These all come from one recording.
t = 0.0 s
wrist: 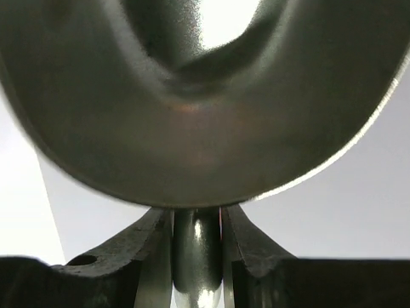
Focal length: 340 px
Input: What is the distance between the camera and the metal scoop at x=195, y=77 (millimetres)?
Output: about 110 mm
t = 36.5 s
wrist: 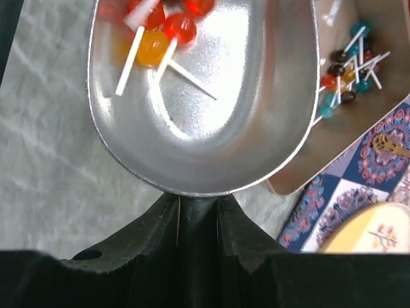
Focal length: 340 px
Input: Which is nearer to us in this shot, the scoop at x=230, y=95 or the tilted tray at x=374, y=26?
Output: the scoop
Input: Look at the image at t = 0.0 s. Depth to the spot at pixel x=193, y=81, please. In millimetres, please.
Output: about 110 mm
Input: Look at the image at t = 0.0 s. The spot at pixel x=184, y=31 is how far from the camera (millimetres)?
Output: about 104 mm
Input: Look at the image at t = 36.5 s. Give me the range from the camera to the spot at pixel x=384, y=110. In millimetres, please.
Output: about 325 mm
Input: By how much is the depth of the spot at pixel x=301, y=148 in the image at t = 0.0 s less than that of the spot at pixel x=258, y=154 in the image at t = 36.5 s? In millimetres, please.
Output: 29 mm
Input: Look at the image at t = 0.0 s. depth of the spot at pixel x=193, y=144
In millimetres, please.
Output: about 104 mm
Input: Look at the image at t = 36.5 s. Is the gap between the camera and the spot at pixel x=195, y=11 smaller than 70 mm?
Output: no
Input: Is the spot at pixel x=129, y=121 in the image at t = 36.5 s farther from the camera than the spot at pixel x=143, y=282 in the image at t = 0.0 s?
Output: yes
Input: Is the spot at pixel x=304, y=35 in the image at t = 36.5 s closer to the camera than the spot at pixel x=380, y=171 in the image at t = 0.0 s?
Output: yes
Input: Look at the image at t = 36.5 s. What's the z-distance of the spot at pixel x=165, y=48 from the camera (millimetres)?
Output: about 113 mm
